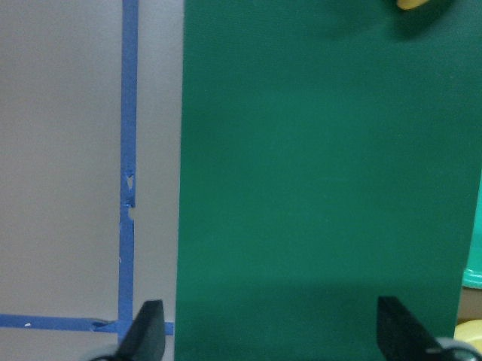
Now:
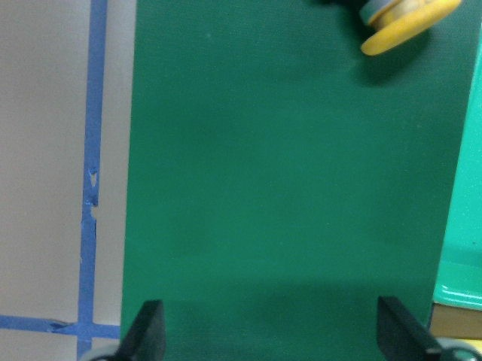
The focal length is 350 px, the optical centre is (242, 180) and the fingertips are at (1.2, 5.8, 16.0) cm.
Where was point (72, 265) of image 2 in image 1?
[112, 266]
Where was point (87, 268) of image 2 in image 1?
[126, 267]
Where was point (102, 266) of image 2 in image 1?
[141, 266]
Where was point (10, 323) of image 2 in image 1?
[53, 323]
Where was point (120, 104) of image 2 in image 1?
[154, 104]
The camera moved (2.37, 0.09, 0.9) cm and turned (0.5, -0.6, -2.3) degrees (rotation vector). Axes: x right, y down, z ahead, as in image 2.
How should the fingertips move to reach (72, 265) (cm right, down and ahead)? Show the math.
Same point in image 1: (112, 266)
Lens distortion: small
Corrected for the turn = (112, 266) rotated by (-0.5, 0.6, 2.3) degrees = (112, 264)
Shift in x = 112 - 72 = 40 px
Pixels from centre = 112 - 242 = -130 px
Depth = (focal length * move right - pixels from centre * move ahead) / shift = (350 * 2.37 - (-130) * 0.9) / 40 = (829.5 - (-117)) / 40 = 946.5 / 40 = 23.7 cm
Right of the camera = (x - centre x) * depth / focal length = (72 - 242) * 23.7 / 350 = -11.5 cm
Down from the camera = (y - centre y) * depth / focal length = (265 - 180) * 23.7 / 350 = 5.8 cm
Offset = (right, down, depth) - fingertips = (-11.5, 5.8, 23.7) - (1.2, 5.8, 16.0) = (-12.7, 0.0, 7.7) cm
Would the fingertips close on that exact spot? no
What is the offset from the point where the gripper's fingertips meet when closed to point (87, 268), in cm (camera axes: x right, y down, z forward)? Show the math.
Same point in image 1: (126, 267)
Lens distortion: small
Corrected for the turn = (126, 267) rotated by (-0.5, 0.6, 2.3) degrees = (126, 265)
Shift in x = 126 - 87 = 39 px
Pixels from centre = 126 - 242 = -116 px
Depth = (focal length * move right - pixels from centre * move ahead) / shift = (350 * 2.37 - (-116) * 0.9) / 39 = (829.5 - (-104.4)) / 39 = 933.9 / 39 = 23.9 cm
Right of the camera = (x - centre x) * depth / focal length = (87 - 242) * 23.9 / 350 = -10.6 cm
Down from the camera = (y - centre y) * depth / focal length = (268 - 180) * 23.9 / 350 = 6.0 cm
Offset = (right, down, depth) - fingertips = (-10.6, 6.0, 23.9) - (1.2, 5.8, 16.0) = (-11.8, 0.2, 7.9) cm
Would the fingertips close on that exact spot? no
